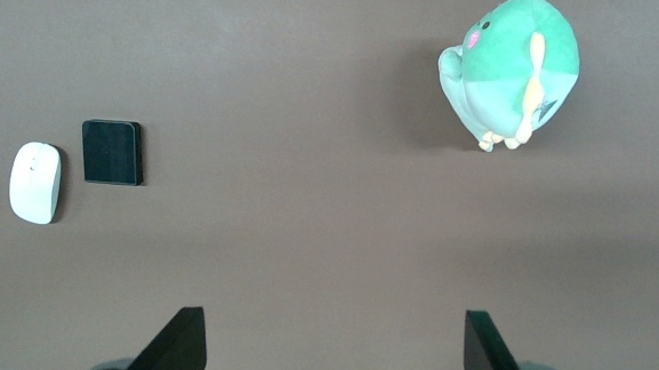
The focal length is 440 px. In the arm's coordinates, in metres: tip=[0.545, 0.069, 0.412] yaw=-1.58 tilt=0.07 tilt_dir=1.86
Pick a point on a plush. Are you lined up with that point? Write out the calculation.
Plush: pixel (511, 73)
Where the gripper would land: (377, 162)
Error right in the picture ≈ 0.122 m
Error up in the picture ≈ 0.102 m
Picture right, in the arm's axes = (cos(yaw), sin(yaw)) = (cos(-1.58), sin(-1.58)) = (-0.009, -1.000)
Picture up, in the arm's axes = (-sin(yaw), cos(yaw)) = (1.000, -0.009)
Move = error right * picture right + error up * picture up = 0.122 * (-0.009, -1.000) + 0.102 * (1.000, -0.009) = (0.101, -0.123) m
New position = tip + move = (0.545, 0.069) + (0.101, -0.123) = (0.646, -0.054) m
Length of the move = sqrt(0.101^2 + (-0.123)^2) = 0.159 m
Lined up (within 0.02 m)? 0.159 >= 0.02, so no
